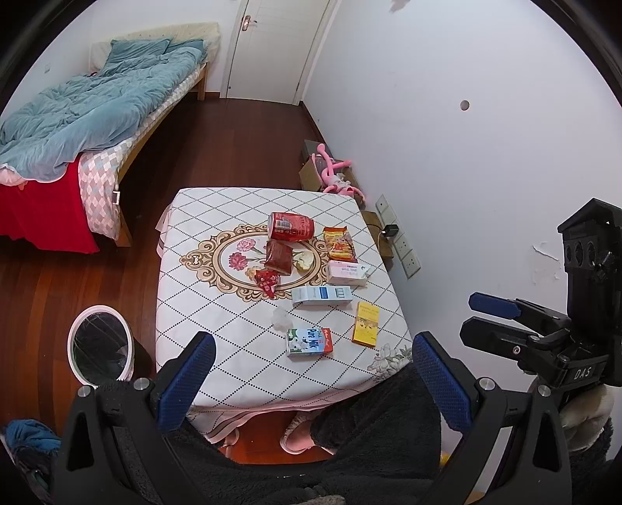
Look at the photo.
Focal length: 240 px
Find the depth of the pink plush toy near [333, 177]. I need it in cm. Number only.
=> 125.1
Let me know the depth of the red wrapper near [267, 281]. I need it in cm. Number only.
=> 50.5
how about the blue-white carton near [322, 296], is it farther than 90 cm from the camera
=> Nope
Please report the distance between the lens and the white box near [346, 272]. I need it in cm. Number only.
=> 54.6
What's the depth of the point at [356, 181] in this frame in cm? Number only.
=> 135.7
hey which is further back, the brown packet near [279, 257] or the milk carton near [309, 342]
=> brown packet
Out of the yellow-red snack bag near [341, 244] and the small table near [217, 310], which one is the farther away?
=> yellow-red snack bag
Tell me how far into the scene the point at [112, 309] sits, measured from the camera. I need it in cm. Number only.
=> 48.4
